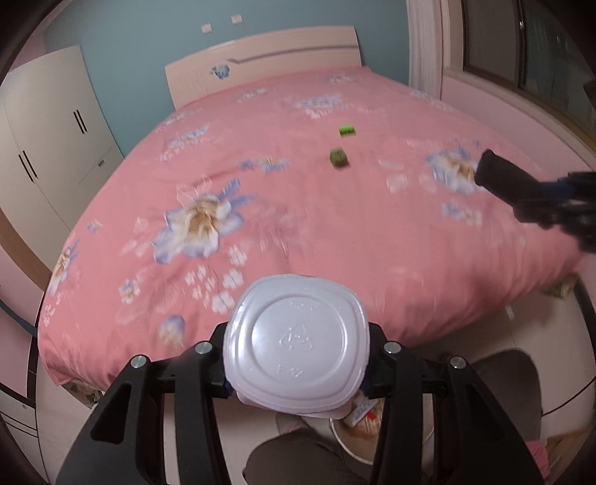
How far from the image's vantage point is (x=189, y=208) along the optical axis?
45.9 centimetres

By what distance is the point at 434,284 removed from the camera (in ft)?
0.813

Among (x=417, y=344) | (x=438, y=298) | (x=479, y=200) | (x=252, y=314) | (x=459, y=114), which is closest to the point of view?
(x=252, y=314)

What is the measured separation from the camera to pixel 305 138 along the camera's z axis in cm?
61.0

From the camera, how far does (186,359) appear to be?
0.067 meters

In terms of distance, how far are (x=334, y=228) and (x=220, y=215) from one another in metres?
0.223

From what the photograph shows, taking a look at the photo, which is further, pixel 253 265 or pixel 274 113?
pixel 274 113

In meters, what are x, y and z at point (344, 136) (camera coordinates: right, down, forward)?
(0.125, -0.315, 0.586)

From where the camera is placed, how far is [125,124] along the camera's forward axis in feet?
5.308

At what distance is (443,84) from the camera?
4.335 ft

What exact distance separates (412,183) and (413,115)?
18.99 inches

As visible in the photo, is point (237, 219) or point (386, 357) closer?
point (386, 357)

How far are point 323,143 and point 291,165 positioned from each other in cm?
14.0

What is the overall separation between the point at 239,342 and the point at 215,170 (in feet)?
1.894

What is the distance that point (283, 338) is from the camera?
62 millimetres

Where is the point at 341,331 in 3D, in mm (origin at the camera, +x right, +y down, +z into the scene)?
(12, 24, 62)

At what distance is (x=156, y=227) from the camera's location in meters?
0.445

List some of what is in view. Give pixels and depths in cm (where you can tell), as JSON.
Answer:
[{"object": "window sill", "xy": [520, 100]}, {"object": "white plastic cup", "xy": [298, 347], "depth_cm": 5.9}]
